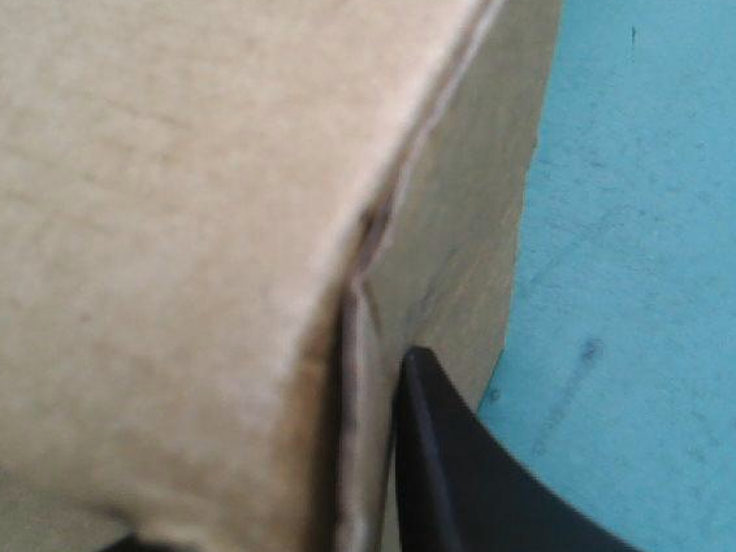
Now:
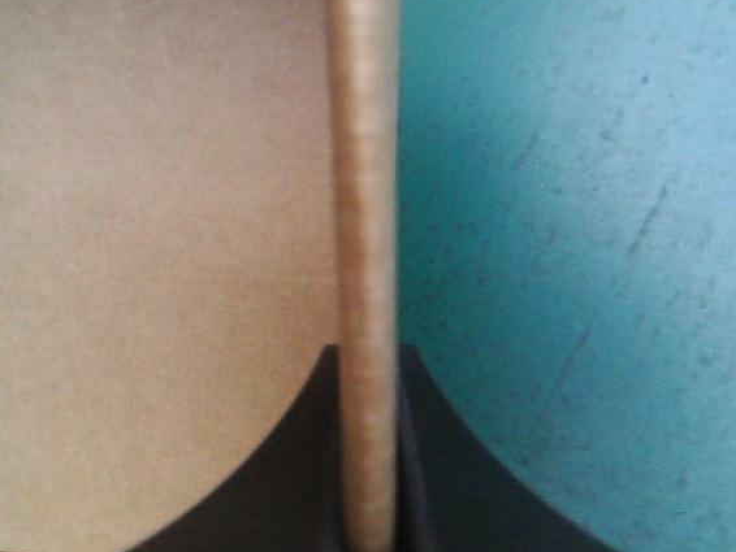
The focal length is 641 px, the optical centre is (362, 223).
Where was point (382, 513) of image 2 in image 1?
moved
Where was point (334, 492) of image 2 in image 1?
on the gripper
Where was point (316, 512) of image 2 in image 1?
on the gripper
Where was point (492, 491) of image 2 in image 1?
on the gripper
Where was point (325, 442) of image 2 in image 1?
on the gripper
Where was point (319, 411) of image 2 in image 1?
on the gripper
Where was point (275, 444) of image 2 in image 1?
on the gripper
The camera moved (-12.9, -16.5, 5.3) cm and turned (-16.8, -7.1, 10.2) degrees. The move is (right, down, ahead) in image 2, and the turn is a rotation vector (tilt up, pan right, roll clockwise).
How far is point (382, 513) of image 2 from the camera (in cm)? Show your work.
In image 1: it moved, so can't triangulate
Depth by eye ≈ 8.2 cm
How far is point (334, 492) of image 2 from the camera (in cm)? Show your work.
In image 1: it moves with the camera, so can't triangulate
Depth by eye ≈ 7.3 cm
